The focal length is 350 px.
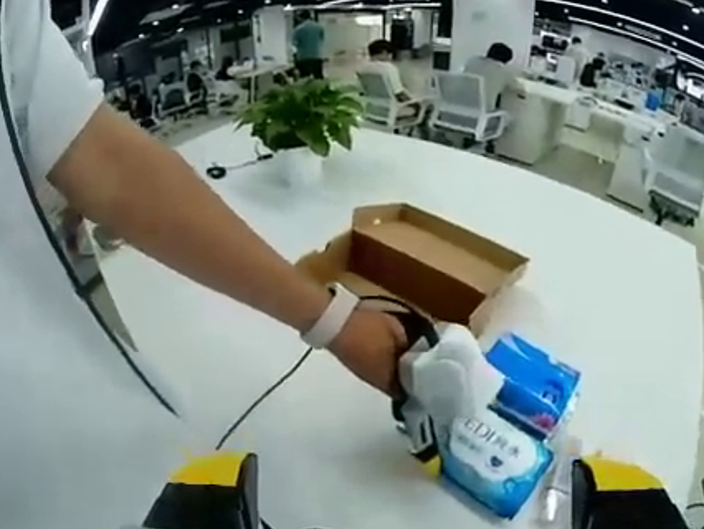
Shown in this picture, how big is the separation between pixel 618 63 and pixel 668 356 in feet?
19.838

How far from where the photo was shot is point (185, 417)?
1.518 ft

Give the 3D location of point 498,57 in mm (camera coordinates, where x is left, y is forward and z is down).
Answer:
(-1216, 2548, -1922)

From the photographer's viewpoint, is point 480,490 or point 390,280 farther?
point 390,280

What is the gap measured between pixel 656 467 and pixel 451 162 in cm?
105.8

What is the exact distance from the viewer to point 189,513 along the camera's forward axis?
65 millimetres

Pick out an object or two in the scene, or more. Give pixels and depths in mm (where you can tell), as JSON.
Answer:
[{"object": "blue pack", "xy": [536, 382], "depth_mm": 387}, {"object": "potted plant", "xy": [306, 114], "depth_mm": 901}, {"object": "brown shoe box", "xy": [420, 258]}]

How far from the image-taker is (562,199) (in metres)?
0.911

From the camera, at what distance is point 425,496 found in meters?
0.346

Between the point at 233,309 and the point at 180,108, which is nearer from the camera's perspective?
the point at 233,309

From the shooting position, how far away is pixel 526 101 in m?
2.745

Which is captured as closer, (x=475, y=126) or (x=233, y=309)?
(x=233, y=309)

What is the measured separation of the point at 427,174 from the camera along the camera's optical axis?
3.456 feet

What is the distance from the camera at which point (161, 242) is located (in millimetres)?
242

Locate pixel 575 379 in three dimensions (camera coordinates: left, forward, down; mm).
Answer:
(-299, 381, 150)

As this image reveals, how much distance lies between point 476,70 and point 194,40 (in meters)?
5.105

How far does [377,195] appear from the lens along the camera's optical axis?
0.955 meters

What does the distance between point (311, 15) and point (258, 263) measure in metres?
7.005
